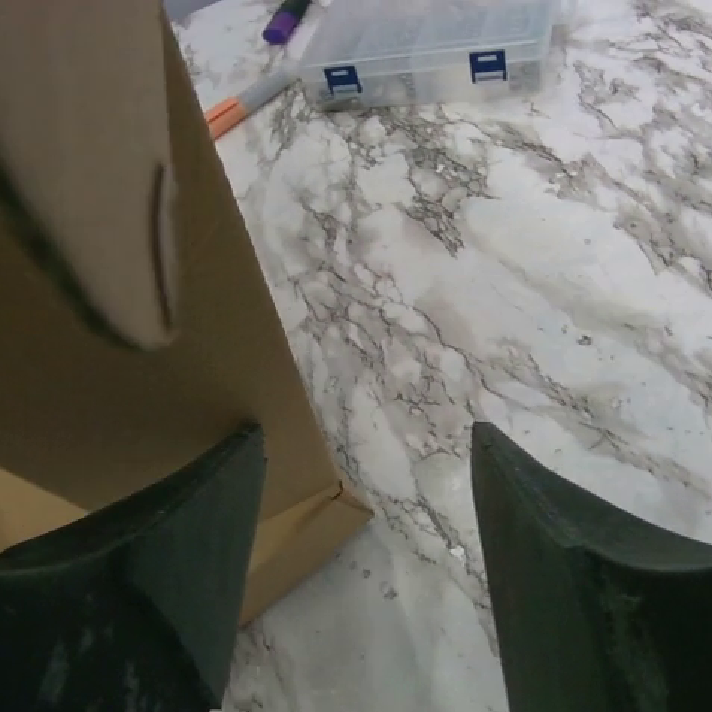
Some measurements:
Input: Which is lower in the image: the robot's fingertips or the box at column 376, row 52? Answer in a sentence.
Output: The robot's fingertips are lower in the image.
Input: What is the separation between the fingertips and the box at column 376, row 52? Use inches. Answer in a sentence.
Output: Measured at the fingertips, my distance to the box at column 376, row 52 is 16.1 in.
